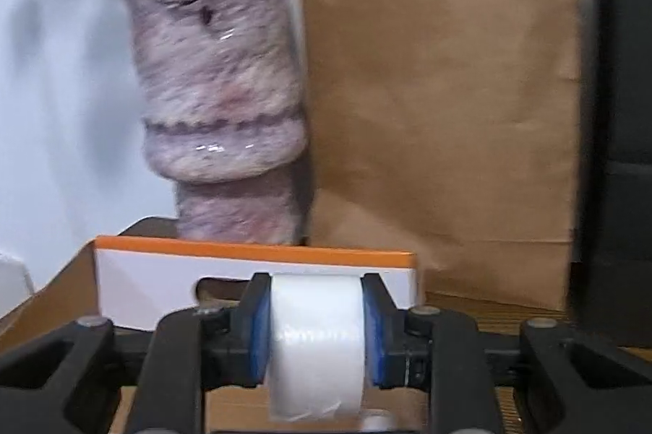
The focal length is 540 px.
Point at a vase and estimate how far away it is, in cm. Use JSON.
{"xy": [216, 66], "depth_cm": 36.5}
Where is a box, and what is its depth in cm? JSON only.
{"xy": [132, 281], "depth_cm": 35.5}
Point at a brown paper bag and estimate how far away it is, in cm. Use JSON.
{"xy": [442, 36], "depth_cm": 35.3}
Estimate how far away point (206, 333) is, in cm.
9.5
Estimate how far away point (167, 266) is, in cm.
34.9
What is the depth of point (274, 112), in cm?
39.5
